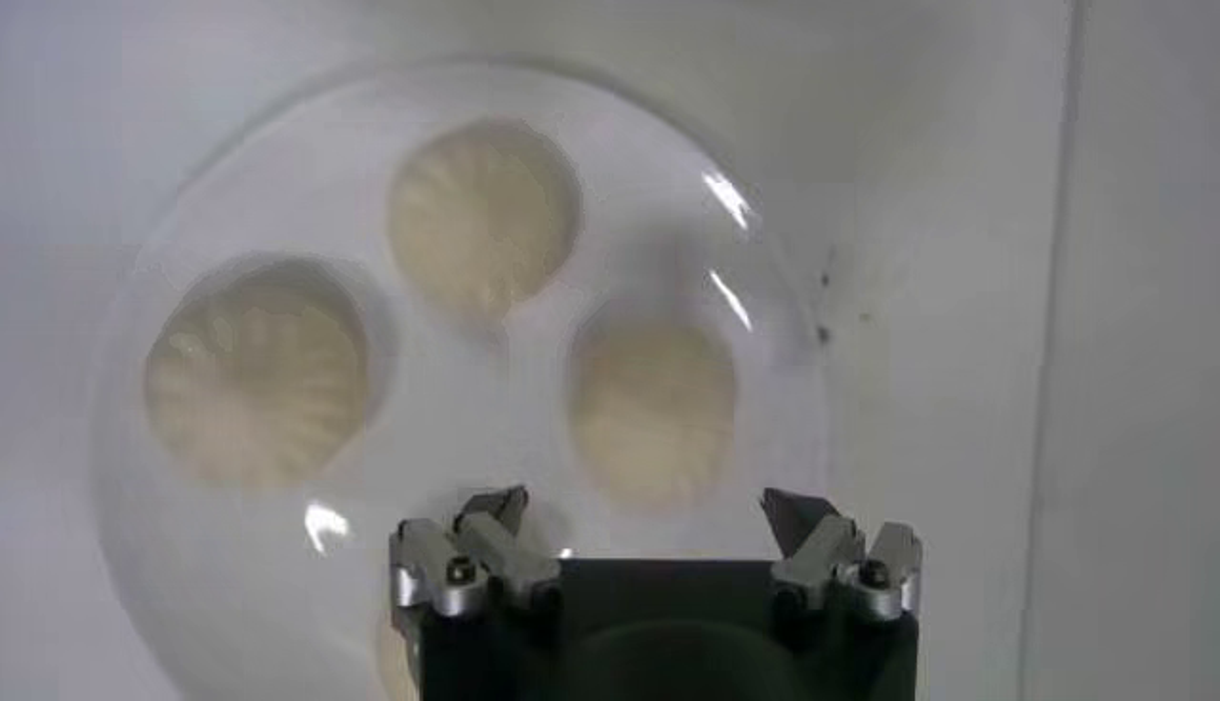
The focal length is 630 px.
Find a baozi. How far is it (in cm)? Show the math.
Pixel: (654, 406)
Opposite edges: (648, 509), (654, 309)
Size in pixels = sqrt((654 - 648)^2 + (509 - 309)^2) = 200 px
Actual size ≈ 9.8 cm
Distance from the camera = focal length * actual size / size in pixels = 630 * 9.8 / 200 = 30.9 cm
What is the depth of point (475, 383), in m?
0.290
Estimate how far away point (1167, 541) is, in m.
0.333
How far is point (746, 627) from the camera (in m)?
0.142
